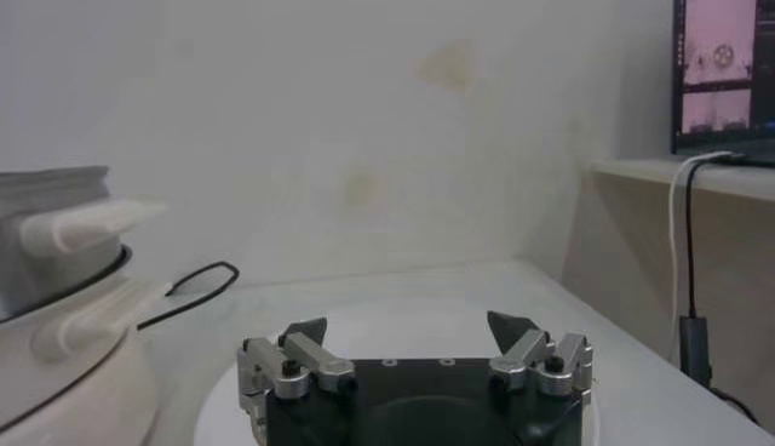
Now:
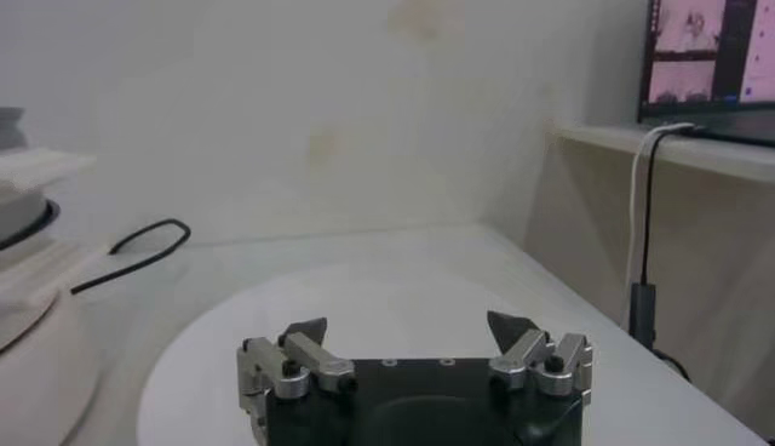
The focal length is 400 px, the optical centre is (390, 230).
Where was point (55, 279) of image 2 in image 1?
[132, 310]
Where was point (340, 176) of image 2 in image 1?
[377, 217]
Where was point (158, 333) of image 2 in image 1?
[209, 368]
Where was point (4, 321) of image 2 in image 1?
[87, 349]
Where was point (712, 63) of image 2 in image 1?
[747, 92]
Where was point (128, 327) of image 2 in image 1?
[183, 362]
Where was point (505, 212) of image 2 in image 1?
[542, 248]
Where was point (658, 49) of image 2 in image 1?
[686, 81]
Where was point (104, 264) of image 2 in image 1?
[162, 304]
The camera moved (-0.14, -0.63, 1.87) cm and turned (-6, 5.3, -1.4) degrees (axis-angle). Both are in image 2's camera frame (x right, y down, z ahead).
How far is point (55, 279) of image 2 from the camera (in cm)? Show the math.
Match in image 1: (132, 310)
Lens distortion: small
With the camera's turn undone = (132, 310) rotated by (6, -5.3, 1.4) degrees = (79, 264)
Shift in x = 79 - 55 = 24 px
Pixels from centre = 79 - 390 = -311 px
Depth = (focal length × move right - pixels from centre × move ahead) / shift = (400 × (-0.14) - (-311) × 1.87) / 24 = (-56 - (-581.57)) / 24 = 525.57 / 24 = 21.9 cm
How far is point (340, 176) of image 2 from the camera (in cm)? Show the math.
Match in image 1: (377, 217)
Lens distortion: small
With the camera's turn undone = (377, 217) rotated by (6, -5.3, 1.4) degrees = (340, 174)
Shift in y = 174 - 176 = -2 px, too small to triangulate
Depth ≈ 62.8 cm
